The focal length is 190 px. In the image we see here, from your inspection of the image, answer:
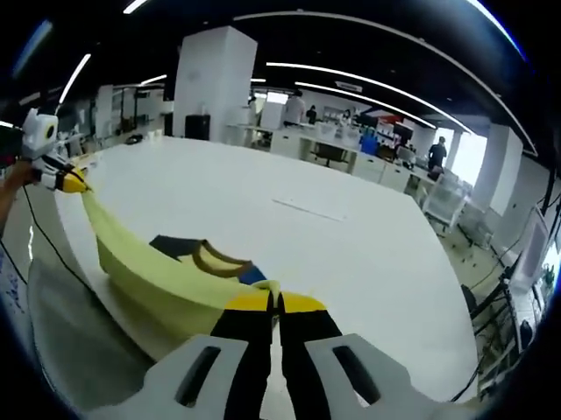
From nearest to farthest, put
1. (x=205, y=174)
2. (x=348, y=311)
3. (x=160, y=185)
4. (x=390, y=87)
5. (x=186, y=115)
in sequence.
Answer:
(x=348, y=311), (x=160, y=185), (x=205, y=174), (x=186, y=115), (x=390, y=87)

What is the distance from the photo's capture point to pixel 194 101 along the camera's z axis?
2.473m

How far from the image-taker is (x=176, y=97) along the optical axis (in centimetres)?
252.9

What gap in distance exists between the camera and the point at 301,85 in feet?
17.349

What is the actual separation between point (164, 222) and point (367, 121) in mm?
6097

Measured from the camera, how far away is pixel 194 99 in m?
2.455

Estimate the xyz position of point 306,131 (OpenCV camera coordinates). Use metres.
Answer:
(0.457, -1.246, 2.717)

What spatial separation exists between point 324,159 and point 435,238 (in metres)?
2.917

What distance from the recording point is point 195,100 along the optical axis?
245.8 cm

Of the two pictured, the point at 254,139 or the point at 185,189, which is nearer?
the point at 185,189

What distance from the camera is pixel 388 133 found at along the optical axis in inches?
169.92

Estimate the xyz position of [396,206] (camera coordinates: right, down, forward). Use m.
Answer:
(0.597, -0.023, 0.793)

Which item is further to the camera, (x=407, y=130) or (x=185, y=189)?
(x=407, y=130)

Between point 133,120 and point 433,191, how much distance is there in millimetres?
7216

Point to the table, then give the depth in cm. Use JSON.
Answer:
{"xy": [308, 210], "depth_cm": 61.9}

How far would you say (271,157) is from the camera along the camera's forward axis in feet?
3.624

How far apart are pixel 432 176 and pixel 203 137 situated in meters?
3.564

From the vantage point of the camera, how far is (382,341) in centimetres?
23.6
